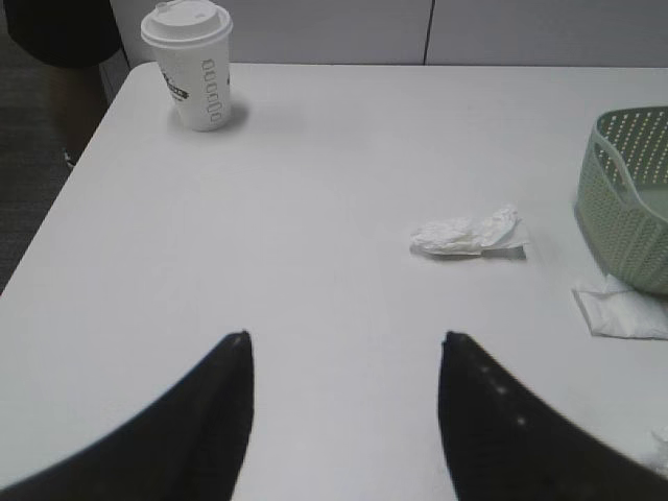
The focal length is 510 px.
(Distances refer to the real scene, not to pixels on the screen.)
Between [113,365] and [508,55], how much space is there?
23.64 inches

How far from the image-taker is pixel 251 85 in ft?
2.150

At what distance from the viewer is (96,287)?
0.430 m

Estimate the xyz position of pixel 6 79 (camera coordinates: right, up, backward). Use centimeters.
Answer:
(-126.8, 59.9, -198.2)

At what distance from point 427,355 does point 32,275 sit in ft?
1.100

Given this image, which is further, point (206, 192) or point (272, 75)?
point (272, 75)

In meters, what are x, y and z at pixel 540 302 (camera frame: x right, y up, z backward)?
(0.169, -0.055, -0.429)

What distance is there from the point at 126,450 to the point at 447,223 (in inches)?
16.36

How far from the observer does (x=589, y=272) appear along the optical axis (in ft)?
1.482

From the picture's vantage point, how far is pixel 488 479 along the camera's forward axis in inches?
3.38

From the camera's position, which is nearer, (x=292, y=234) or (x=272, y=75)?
(x=292, y=234)

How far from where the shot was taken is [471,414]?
0.095 metres

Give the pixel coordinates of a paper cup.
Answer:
(191, 65)

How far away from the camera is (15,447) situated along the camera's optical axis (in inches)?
13.38

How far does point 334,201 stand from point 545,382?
248 millimetres

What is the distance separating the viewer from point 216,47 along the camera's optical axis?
0.509 m

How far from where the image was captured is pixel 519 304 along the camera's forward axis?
0.428 m

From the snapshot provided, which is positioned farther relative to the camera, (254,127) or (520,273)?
(254,127)
